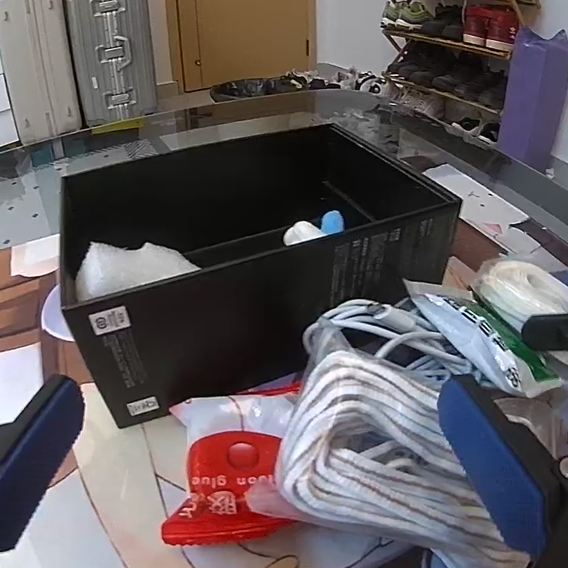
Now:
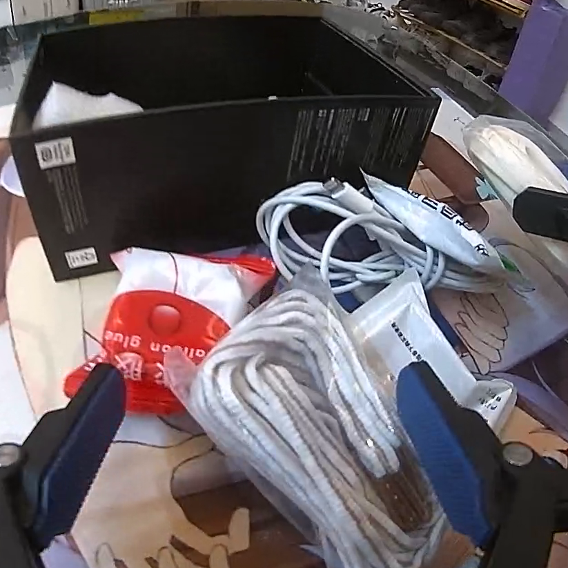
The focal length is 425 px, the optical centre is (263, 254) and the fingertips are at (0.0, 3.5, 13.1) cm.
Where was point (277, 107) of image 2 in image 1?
[314, 247]
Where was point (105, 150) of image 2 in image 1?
[157, 311]
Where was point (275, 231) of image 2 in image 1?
[323, 349]
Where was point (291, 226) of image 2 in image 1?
[338, 342]
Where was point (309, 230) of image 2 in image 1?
[358, 347]
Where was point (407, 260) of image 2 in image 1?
[449, 367]
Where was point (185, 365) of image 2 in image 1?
[271, 489]
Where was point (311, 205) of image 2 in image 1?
[356, 328]
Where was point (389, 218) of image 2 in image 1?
[430, 330]
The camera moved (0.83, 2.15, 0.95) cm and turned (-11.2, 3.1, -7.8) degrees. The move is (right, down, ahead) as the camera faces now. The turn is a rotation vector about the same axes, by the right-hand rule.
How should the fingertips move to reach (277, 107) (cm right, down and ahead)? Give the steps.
In image 1: (314, 247)
Lens distortion: too large to triangulate
Depth by eye ≈ 14.7 cm
Right of the camera ≈ 0.5 cm
Down from the camera ≈ -5.3 cm
Offset = (right, down, depth) - fingertips = (0.5, -5.3, 14.7) - (0.0, 3.5, 13.1) = (0.5, -8.8, 1.6) cm
Between the fingers? no
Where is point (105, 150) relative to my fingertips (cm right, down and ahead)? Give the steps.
In image 1: (157, 311)
Lens distortion: too large to triangulate
Depth by eye ≈ 13.4 cm
Right of the camera ≈ -5.3 cm
Down from the camera ≈ -3.5 cm
Offset = (right, down, depth) - fingertips = (-5.3, -3.5, 13.4) - (0.0, 3.5, 13.1) = (-5.3, -7.0, 0.3) cm
Between the fingers? no
